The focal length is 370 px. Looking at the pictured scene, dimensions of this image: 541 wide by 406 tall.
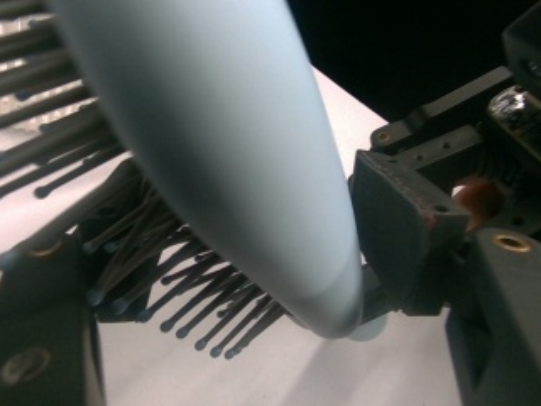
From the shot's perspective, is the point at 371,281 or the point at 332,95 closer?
the point at 371,281

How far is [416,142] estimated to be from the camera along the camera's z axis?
148 millimetres

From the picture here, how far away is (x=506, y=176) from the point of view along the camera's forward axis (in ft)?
0.443

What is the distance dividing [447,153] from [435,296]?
56 millimetres

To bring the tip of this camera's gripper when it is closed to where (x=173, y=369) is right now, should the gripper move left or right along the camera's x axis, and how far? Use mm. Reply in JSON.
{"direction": "left", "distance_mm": 43}

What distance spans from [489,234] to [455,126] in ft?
0.251

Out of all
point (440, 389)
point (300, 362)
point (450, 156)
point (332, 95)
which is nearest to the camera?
point (450, 156)

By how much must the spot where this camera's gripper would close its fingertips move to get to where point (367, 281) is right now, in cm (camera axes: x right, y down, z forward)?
(3.7, 3.1, 2.0)

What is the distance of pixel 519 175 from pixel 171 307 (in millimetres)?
166

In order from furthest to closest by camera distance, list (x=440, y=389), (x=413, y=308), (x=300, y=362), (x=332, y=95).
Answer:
1. (x=332, y=95)
2. (x=440, y=389)
3. (x=300, y=362)
4. (x=413, y=308)

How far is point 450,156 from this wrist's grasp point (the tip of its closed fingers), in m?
0.077

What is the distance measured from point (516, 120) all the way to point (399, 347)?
0.176m

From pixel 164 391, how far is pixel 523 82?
0.618 feet

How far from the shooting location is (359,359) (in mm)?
232

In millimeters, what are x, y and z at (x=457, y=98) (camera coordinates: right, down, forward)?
(71, -40, 145)

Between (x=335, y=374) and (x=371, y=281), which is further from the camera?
(x=335, y=374)

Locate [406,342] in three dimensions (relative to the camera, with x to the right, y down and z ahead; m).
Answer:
(0.093, 0.096, 0.260)

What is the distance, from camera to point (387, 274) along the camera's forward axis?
0.121 metres

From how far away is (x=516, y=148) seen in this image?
0.421 ft

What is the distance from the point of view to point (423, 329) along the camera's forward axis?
10.90 inches

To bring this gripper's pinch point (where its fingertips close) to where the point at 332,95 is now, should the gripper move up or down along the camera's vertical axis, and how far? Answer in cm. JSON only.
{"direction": "up", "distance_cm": 14.0}

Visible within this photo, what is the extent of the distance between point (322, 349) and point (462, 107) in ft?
0.504

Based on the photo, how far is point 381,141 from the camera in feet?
0.492

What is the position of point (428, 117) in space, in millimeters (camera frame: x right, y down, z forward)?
(60, -33, 146)

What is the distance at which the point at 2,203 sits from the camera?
0.620ft

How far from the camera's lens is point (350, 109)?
494mm
